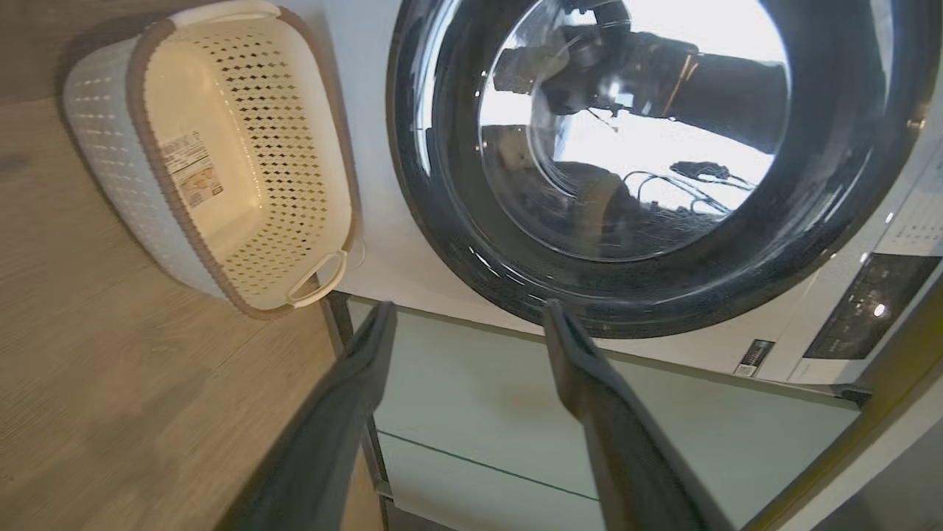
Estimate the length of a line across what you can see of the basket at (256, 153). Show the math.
True size ≈ 24.0 cm
Edge pixels: (118, 211), (333, 121)
Size in pixels = √((333 − 118)² + (211 − 121)²) = 233 px
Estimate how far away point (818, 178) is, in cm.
33.6
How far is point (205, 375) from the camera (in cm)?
49.4
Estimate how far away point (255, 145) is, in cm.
48.8
